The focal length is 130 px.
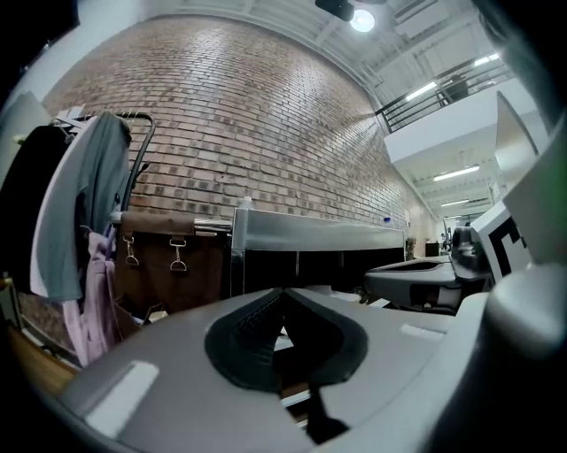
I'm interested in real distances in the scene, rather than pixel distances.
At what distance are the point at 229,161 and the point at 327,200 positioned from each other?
0.745 meters

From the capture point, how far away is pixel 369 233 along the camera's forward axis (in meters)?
0.394

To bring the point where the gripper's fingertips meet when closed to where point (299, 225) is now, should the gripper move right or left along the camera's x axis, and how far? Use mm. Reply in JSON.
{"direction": "right", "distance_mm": 27}

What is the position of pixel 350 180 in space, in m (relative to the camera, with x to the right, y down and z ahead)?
(0.659, -0.443, 1.211)

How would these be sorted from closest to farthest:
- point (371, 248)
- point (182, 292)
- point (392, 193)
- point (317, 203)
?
point (182, 292) < point (371, 248) < point (317, 203) < point (392, 193)

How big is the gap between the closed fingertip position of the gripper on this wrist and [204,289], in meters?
0.224

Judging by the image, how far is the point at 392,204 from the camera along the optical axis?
1717 mm

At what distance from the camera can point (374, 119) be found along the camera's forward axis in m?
2.133

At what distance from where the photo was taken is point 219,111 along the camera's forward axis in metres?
0.687

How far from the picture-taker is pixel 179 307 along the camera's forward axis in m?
0.204

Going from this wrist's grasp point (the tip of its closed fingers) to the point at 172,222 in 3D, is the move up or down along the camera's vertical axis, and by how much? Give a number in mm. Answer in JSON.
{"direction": "up", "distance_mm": 57}

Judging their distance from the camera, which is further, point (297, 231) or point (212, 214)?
point (212, 214)

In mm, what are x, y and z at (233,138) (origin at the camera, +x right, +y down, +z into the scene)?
(-313, -537, 720)

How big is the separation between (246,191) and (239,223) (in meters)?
0.539

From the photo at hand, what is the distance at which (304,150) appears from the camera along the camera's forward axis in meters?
0.973

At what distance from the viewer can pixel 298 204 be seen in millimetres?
879

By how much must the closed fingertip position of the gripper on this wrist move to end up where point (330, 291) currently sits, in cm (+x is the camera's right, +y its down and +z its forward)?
(19.6, 23.8, 41.9)

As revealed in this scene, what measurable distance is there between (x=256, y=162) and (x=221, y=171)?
0.721 feet

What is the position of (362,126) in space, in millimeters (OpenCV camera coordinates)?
(1249, -1551, 1658)

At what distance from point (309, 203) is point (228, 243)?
76.2cm

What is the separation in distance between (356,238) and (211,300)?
400 mm

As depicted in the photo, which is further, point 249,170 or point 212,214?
point 249,170

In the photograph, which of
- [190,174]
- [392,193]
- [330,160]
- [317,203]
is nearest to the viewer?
[190,174]

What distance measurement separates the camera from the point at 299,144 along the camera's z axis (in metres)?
0.958

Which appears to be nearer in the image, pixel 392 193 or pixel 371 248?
pixel 371 248

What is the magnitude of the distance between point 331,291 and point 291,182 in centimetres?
68.9

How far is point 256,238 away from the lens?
249 mm
